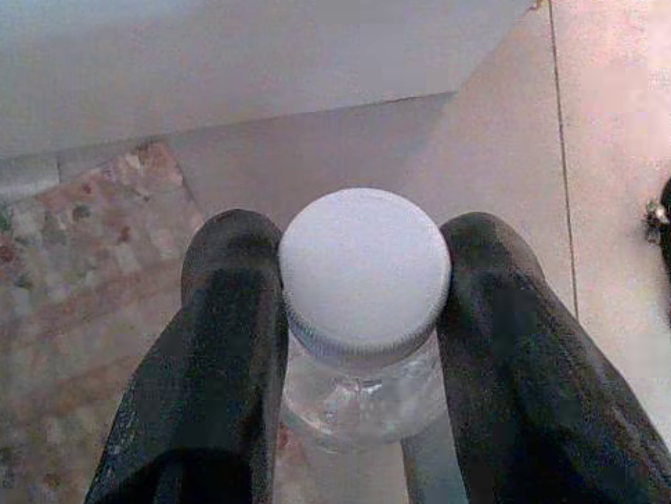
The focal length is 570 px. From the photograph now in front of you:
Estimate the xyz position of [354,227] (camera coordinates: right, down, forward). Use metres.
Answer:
(0.003, -0.004, 0.088)

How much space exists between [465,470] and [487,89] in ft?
1.877

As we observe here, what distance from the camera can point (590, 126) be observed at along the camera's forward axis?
0.596 meters

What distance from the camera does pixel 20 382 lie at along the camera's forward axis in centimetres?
70.6

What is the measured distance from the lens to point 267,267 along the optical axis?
0.081 m

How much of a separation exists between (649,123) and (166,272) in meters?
0.558

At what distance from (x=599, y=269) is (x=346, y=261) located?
1.977 ft

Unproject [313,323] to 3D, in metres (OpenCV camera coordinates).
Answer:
(-0.003, 0.010, 0.083)

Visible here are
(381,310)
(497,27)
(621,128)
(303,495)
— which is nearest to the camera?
(381,310)

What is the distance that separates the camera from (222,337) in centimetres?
6.5

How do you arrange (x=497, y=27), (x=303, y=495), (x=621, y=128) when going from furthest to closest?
(x=303, y=495), (x=621, y=128), (x=497, y=27)

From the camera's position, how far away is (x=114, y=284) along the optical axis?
67.6 centimetres

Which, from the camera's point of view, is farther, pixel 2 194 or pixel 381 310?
pixel 2 194

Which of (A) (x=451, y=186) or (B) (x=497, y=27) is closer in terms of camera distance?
(B) (x=497, y=27)

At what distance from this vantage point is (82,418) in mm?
708

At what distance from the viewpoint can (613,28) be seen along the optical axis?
58.0 cm

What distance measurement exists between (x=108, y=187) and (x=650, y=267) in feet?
2.014

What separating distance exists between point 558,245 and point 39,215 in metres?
0.601

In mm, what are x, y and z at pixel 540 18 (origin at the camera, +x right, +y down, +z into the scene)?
(214, -244, 583)

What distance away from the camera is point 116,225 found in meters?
0.663

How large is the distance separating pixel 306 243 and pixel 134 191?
24.28 inches

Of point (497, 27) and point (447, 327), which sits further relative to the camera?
point (497, 27)

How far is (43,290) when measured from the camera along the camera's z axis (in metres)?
0.683
